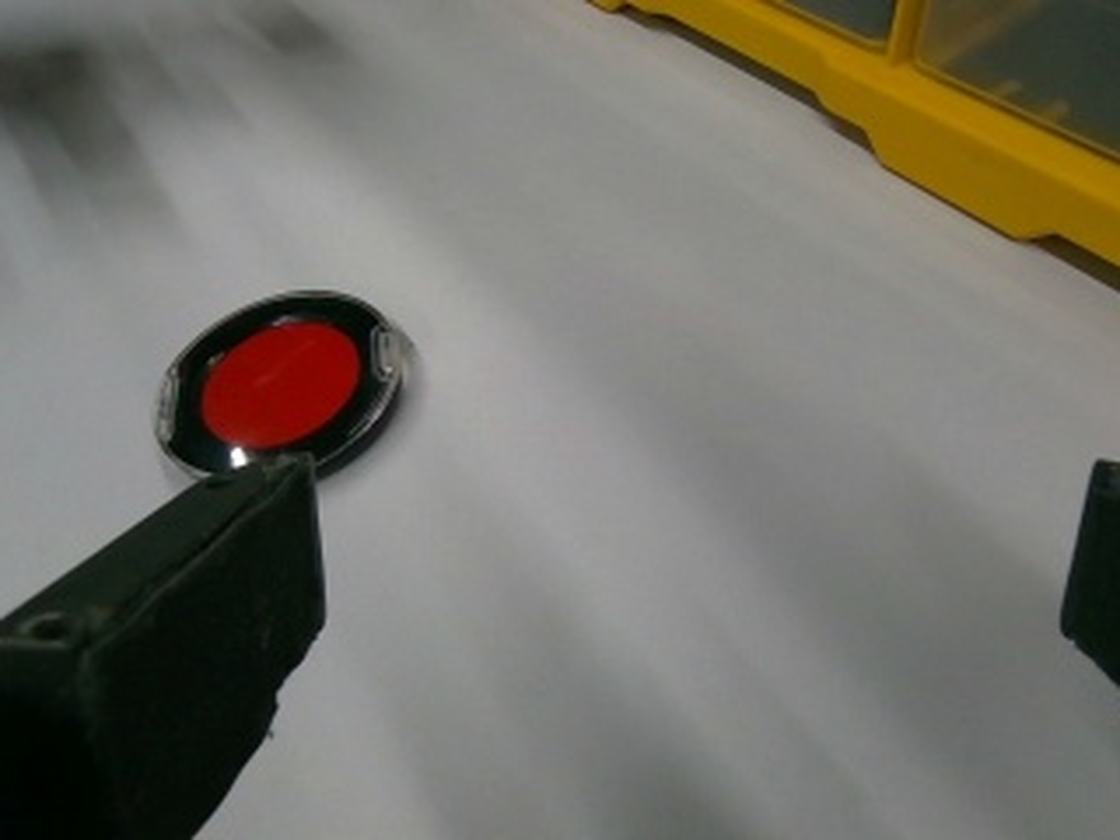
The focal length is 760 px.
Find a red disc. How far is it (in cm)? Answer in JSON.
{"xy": [285, 379], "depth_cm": 19.0}
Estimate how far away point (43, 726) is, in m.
0.05
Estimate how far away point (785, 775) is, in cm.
13.5
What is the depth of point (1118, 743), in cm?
13.3
